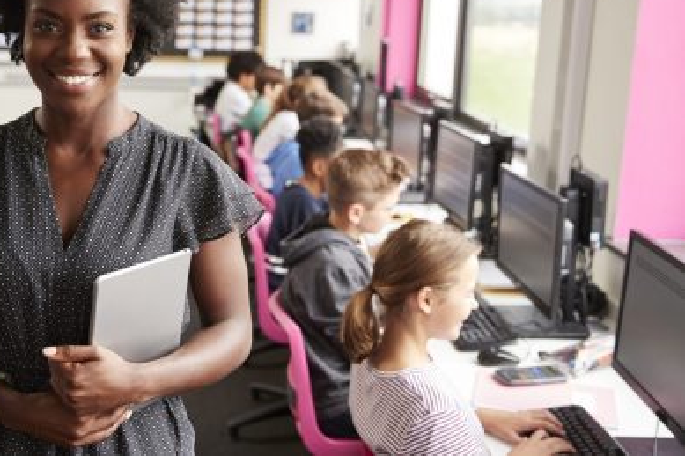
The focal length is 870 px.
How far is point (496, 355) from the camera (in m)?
2.225
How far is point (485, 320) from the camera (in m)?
2.373
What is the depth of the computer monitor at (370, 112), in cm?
510.9
